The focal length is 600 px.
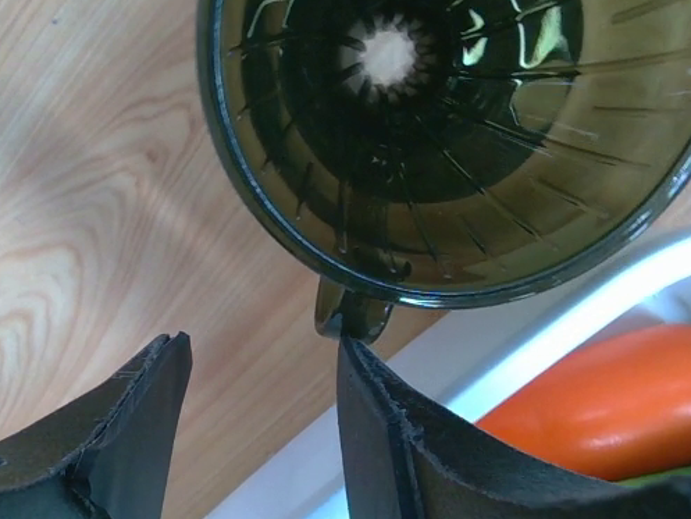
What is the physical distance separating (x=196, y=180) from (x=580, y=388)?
5.66 inches

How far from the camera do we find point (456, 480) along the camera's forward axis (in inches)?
2.66

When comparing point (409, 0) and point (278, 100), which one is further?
point (409, 0)

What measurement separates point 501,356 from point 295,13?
0.322 ft

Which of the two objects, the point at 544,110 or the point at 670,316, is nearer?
the point at 544,110

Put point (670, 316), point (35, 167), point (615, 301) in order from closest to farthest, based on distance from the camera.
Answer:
point (615, 301) < point (35, 167) < point (670, 316)

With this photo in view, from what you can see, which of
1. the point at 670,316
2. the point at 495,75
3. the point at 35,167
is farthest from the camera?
the point at 670,316

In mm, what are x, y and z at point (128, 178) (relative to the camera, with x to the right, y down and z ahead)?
(-74, -28, 197)

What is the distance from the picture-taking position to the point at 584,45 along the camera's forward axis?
0.500ft

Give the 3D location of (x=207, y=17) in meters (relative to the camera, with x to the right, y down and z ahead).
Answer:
(-0.025, -0.045, 0.109)

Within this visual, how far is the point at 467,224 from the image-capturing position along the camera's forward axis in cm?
15.1

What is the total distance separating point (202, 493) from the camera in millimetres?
239

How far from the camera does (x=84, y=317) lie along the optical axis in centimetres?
21.0

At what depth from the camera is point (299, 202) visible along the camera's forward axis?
5.26 inches

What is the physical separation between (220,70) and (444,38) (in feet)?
0.294

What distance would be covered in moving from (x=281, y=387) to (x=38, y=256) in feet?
0.334

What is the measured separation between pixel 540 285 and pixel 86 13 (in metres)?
0.154

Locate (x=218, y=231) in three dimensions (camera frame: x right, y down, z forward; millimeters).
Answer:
(-44, -10, 207)

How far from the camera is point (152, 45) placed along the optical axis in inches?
7.33

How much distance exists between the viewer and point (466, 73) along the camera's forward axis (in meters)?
0.177

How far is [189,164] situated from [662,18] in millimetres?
135

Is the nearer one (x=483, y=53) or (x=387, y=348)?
(x=483, y=53)

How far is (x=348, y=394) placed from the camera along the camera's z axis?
12.9 cm
